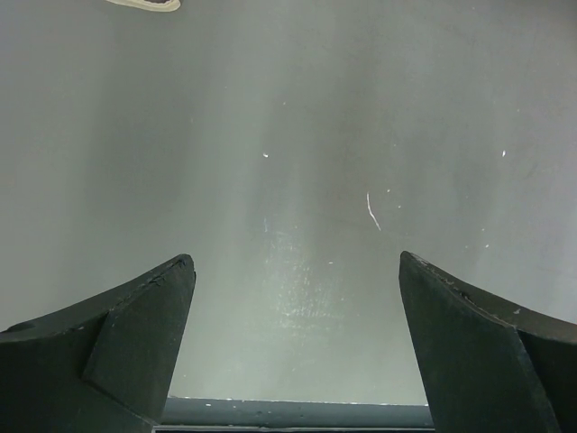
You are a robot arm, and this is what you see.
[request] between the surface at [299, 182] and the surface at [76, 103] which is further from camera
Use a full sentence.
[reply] Between the surface at [76, 103] and the surface at [299, 182], the one that lies farther from the camera is the surface at [299, 182].
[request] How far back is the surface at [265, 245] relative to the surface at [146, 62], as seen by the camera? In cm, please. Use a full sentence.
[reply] Along the viewing axis, the surface at [265, 245] lies beyond the surface at [146, 62] by 4.5 centimetres.
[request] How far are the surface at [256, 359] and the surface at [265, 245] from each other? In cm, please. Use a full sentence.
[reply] The segment joining the surface at [256, 359] and the surface at [265, 245] has a length of 10.8 centimetres.
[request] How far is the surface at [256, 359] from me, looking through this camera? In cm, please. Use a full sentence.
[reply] Looking through the camera, the surface at [256, 359] is about 32.8 centimetres away.
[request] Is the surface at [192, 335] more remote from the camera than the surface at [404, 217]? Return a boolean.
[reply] false
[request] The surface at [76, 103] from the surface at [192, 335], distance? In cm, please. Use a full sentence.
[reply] The distance separating the surface at [76, 103] and the surface at [192, 335] is roughly 20.8 centimetres.
